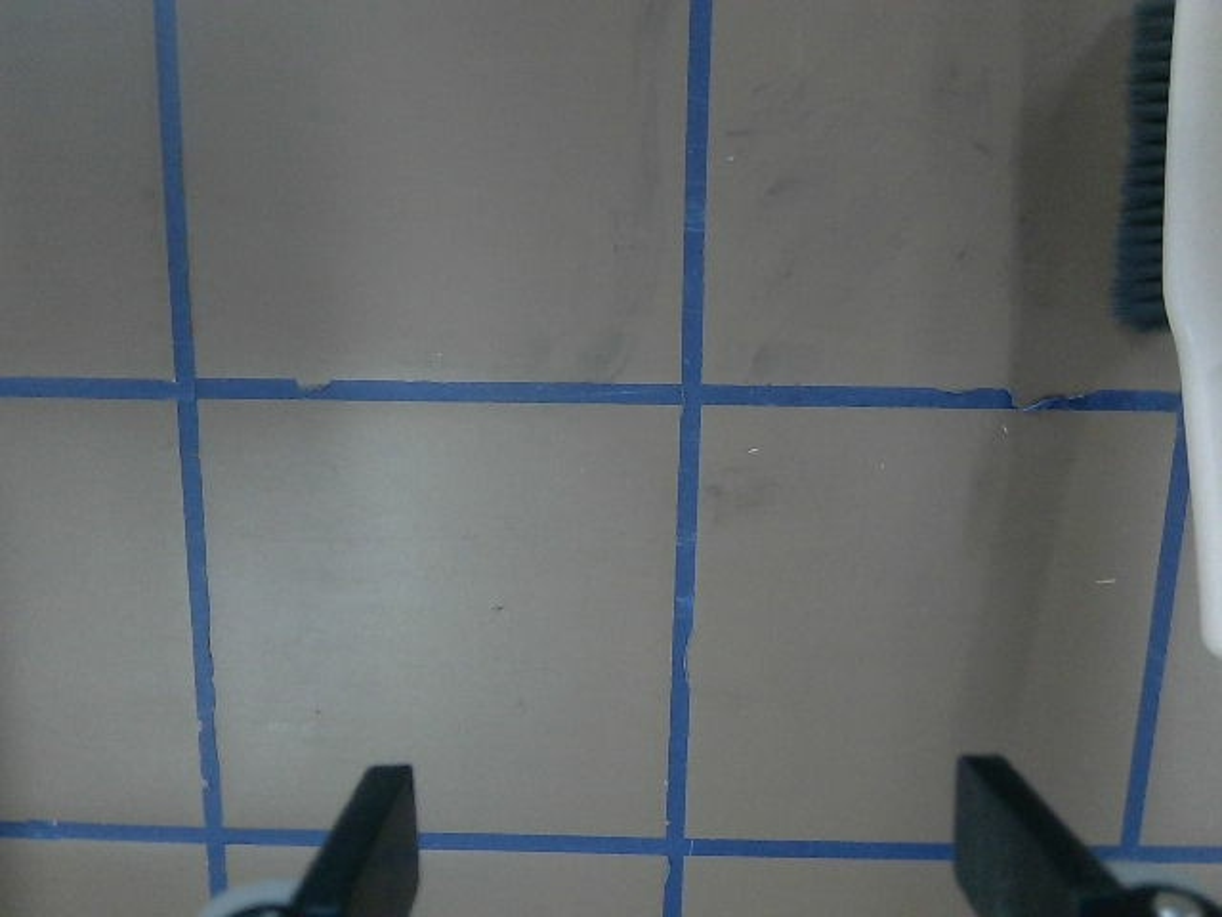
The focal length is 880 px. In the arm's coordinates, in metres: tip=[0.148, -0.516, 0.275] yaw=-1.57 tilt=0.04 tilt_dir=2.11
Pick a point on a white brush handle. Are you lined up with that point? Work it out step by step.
White brush handle: at (1194, 123)
Where the gripper would land: (660, 512)
Offset right in the image ~ 0.214 m
Offset up in the image ~ 0.166 m
Image right, in the arm's axes = (cos(yaw), sin(yaw)) = (cos(-1.57), sin(-1.57)) = (0.001, -1.000)
Image up, in the arm's axes = (-sin(yaw), cos(yaw)) = (1.000, 0.001)
Move = offset right * image right + offset up * image up = 0.214 * (0.001, -1.000) + 0.166 * (1.000, 0.001) = (0.166, -0.214) m
New position = tip + move = (0.148, -0.516) + (0.166, -0.214) = (0.314, -0.730) m
Distance to move = sqrt(0.166**2 + (-0.214)**2) = 0.271 m
Lined up (within 0.02 m)? 0.271 >= 0.02, so no
